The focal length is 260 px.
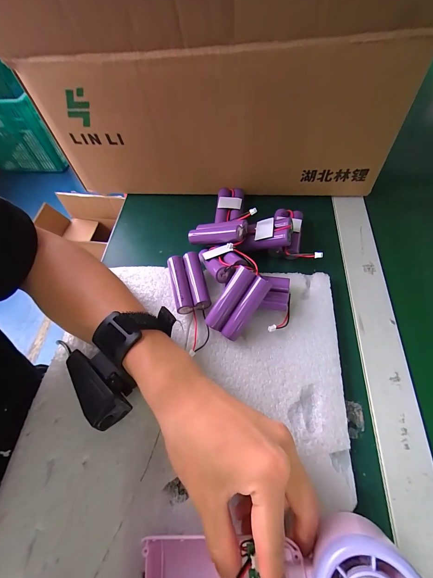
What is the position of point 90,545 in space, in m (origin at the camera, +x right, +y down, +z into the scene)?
(-0.091, 0.187, 0.180)

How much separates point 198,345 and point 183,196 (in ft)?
0.778

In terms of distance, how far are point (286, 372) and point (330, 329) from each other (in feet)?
0.208

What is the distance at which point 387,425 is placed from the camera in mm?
217

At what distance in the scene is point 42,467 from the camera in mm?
208

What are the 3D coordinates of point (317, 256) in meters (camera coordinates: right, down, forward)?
(0.104, -0.032, 0.267)

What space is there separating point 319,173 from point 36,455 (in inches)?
16.58

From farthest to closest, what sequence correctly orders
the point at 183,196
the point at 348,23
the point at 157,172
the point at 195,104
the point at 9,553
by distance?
the point at 157,172 > the point at 183,196 > the point at 195,104 > the point at 348,23 > the point at 9,553

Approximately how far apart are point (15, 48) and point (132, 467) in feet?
1.292

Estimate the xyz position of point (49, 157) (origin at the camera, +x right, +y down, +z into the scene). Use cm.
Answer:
(-96.3, -75.2, 154.7)

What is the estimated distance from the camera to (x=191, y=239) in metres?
0.324

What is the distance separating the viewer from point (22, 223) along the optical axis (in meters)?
0.249

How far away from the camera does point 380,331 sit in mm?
260

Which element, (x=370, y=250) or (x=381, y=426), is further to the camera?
(x=370, y=250)

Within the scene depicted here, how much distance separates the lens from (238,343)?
25.5 centimetres

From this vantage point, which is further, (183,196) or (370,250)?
(183,196)

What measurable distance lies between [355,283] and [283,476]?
0.225m

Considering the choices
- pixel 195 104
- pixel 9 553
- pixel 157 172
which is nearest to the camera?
pixel 9 553

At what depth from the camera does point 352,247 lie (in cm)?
31.8

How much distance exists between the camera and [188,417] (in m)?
0.161

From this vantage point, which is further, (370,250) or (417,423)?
(370,250)

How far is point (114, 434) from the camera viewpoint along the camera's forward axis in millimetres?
218

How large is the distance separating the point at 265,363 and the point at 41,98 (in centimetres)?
36.9
